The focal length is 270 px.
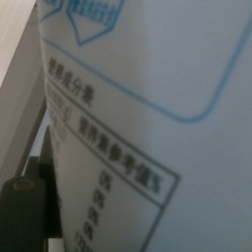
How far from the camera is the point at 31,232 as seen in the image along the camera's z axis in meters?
0.064

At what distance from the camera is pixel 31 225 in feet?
0.218

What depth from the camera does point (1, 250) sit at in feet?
0.188

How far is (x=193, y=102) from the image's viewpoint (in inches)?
2.12

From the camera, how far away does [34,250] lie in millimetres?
60

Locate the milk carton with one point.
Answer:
[207,124]
